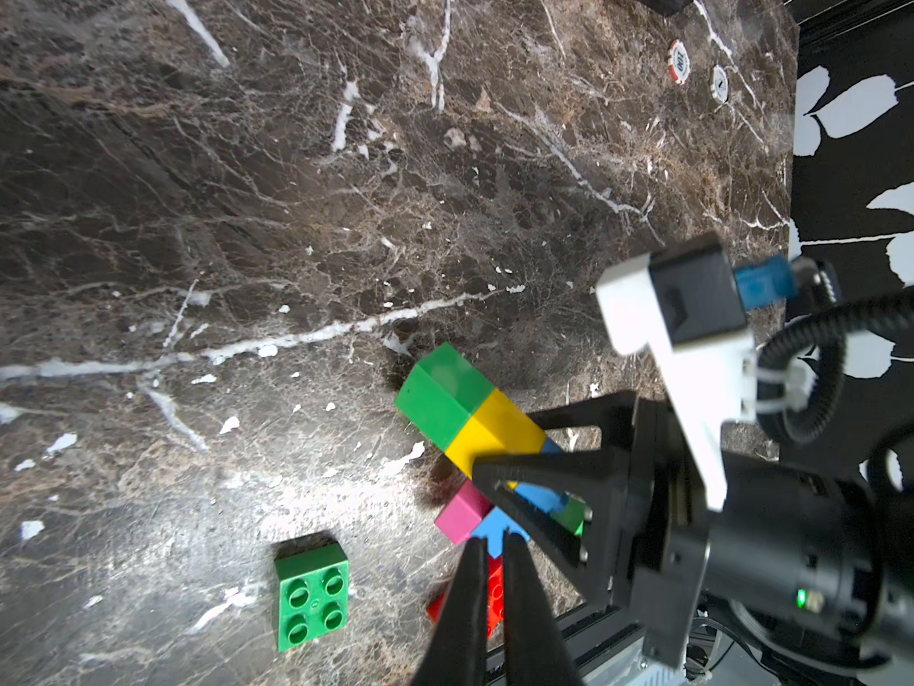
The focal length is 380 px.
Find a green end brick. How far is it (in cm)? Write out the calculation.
Position in the image: (311, 573)
Edge pixels: (280, 598), (347, 596)
Size in the image = √((347 - 280)² + (598 - 596)²) = 67 px
Real size ≈ 3.1 cm
Distance from the camera = focal length × real size / size in the image = 380 × 3.1 / 67 = 17.6 cm
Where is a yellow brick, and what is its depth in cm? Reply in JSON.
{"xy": [497, 432], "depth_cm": 18.1}
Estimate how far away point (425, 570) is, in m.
0.244
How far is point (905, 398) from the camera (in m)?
0.549
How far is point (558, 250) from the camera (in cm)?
30.8
